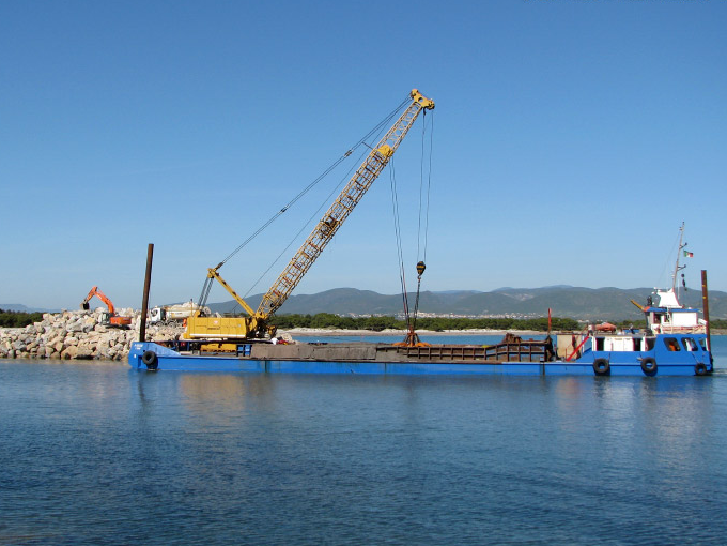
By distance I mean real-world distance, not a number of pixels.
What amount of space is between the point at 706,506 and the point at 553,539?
4537mm

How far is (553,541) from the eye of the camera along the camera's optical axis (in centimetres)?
1289

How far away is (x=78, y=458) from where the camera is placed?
752 inches

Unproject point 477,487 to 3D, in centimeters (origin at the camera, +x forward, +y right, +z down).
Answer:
(1641, 271, 510)

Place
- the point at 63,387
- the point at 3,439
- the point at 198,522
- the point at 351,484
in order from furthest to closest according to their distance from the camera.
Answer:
the point at 63,387
the point at 3,439
the point at 351,484
the point at 198,522

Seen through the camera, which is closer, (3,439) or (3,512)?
(3,512)

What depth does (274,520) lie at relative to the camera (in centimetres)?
1390

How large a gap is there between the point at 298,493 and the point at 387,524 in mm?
2890

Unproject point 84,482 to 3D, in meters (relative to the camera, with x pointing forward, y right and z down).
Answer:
(16.64, -6.74, 5.06)

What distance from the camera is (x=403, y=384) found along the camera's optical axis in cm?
3758

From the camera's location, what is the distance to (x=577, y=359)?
4094 centimetres

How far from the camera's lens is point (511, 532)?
13.3 meters

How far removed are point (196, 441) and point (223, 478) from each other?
15.9 feet

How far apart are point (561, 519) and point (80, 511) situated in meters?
9.96

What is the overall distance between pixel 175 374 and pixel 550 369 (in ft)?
76.0

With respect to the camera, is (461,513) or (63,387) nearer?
(461,513)

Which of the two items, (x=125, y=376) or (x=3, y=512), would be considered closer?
(x=3, y=512)

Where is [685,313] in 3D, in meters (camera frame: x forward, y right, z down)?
(39.91, 18.67, 2.33)

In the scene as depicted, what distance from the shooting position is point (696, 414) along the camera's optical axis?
90.3ft

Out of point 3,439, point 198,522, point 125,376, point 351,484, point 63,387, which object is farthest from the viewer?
point 125,376

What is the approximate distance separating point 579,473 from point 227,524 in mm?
9224

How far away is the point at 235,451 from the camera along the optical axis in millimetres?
20165

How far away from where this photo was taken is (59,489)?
52.4 ft
